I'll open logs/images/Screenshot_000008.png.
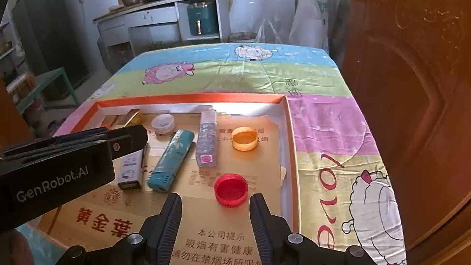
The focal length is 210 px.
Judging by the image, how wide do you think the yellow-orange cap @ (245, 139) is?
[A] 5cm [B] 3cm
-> [B]
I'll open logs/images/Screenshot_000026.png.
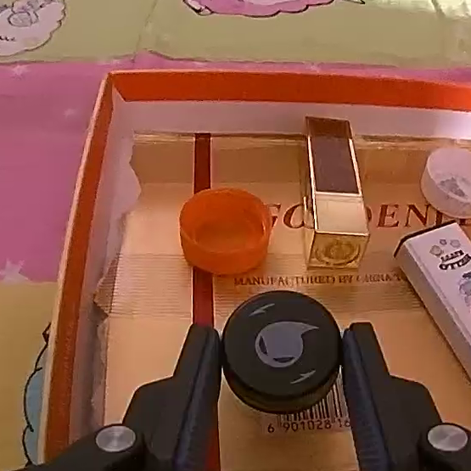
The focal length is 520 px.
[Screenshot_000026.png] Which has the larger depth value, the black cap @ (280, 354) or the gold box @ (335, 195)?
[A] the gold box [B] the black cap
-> [A]
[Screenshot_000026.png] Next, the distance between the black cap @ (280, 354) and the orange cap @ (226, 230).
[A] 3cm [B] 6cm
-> [B]
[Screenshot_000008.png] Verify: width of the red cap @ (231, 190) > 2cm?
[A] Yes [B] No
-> [A]
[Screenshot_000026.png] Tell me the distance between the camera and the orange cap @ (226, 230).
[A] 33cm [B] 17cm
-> [B]
